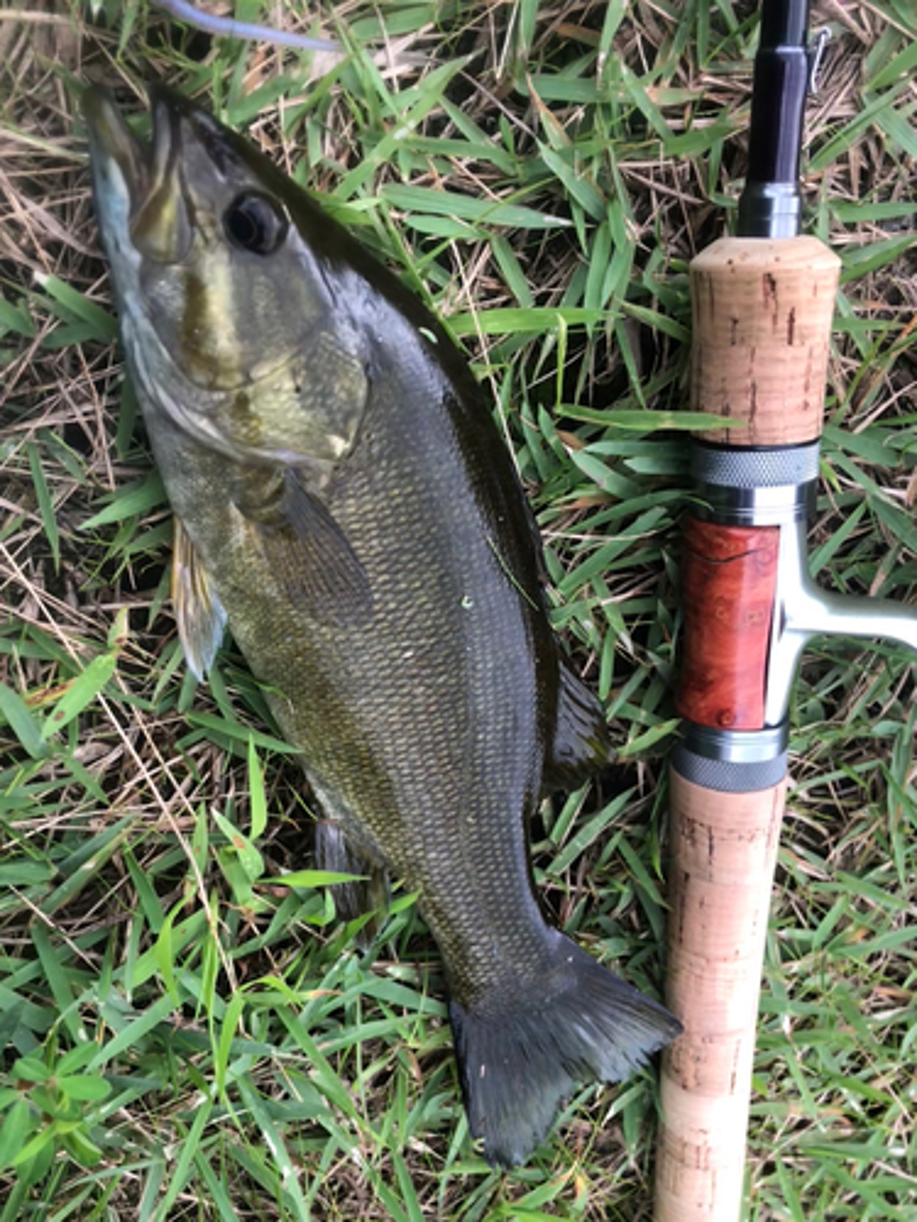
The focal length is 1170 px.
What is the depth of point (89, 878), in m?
0.271
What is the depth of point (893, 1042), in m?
0.322
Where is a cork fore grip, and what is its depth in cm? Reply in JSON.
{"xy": [764, 336], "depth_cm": 24.6}
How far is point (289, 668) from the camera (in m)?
0.253
